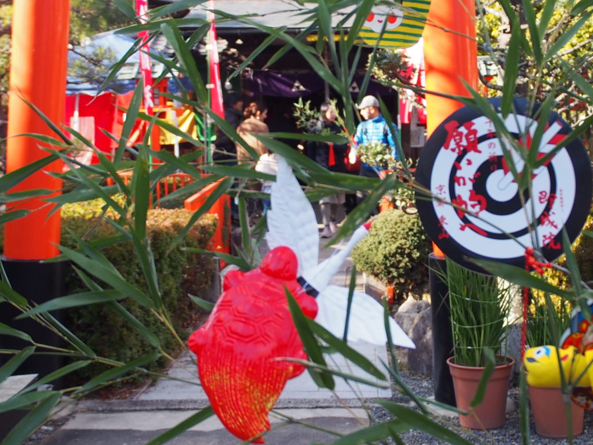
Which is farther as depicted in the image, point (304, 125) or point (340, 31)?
point (304, 125)

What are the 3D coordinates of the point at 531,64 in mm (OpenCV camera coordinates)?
(1131, -759, 3879)

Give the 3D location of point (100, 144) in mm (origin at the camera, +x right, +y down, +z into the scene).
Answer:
(-2351, -958, 10279)

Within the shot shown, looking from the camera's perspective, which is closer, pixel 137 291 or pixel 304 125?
pixel 137 291

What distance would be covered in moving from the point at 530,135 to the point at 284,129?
10.7m

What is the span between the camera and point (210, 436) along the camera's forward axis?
461cm

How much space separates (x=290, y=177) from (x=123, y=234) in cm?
31

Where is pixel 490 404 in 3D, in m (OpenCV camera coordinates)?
(0.98, 0.92, 4.19)

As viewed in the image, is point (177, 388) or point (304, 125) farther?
point (304, 125)

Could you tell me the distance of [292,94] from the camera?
11.9 metres

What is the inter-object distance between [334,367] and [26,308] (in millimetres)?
578

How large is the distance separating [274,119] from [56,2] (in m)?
7.76

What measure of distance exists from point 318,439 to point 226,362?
119 inches

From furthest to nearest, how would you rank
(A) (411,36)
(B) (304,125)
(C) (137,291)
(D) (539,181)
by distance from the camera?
(B) (304,125), (A) (411,36), (D) (539,181), (C) (137,291)

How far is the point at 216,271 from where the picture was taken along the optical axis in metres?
6.71

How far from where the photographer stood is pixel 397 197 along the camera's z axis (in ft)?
18.7

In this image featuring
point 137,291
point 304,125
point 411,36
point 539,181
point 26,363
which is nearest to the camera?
point 137,291

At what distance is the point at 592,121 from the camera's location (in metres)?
1.29

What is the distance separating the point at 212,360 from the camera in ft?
4.52

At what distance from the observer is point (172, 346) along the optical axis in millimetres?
5954

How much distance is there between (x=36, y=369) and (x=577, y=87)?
421cm

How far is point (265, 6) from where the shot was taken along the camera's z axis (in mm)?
10878

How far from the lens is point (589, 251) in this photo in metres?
5.42
